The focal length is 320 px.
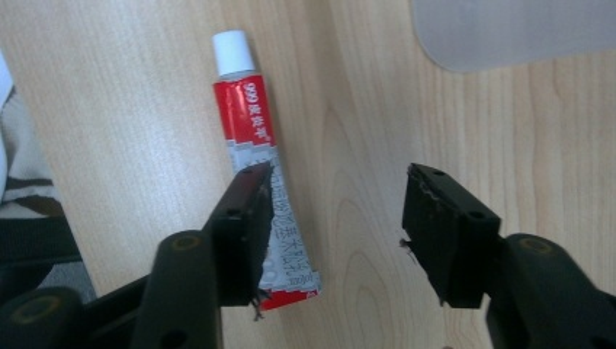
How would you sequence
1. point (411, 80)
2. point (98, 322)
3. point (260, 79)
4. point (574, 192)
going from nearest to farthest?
point (98, 322)
point (260, 79)
point (411, 80)
point (574, 192)

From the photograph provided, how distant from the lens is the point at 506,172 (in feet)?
0.58

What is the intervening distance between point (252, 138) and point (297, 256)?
0.06m

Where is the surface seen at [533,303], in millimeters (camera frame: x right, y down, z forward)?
(39, 22, 54)

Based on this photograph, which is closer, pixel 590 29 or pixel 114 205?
pixel 114 205

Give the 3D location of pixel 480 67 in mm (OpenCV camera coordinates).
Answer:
(89, -55, 162)

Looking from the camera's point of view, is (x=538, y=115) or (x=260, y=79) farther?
(x=538, y=115)

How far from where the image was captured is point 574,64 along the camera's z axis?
172mm

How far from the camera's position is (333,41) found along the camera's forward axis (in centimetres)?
14.7

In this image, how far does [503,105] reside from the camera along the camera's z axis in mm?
168

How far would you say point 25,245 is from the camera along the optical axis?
0.915ft

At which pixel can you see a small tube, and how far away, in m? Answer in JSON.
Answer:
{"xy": [253, 125], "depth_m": 0.129}

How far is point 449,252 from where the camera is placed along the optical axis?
0.248 feet

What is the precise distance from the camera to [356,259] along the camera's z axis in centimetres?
16.9

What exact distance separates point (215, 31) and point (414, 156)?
113 millimetres

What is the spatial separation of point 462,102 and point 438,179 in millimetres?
94

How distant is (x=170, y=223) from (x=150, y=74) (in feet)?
0.22

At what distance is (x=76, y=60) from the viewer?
0.13m
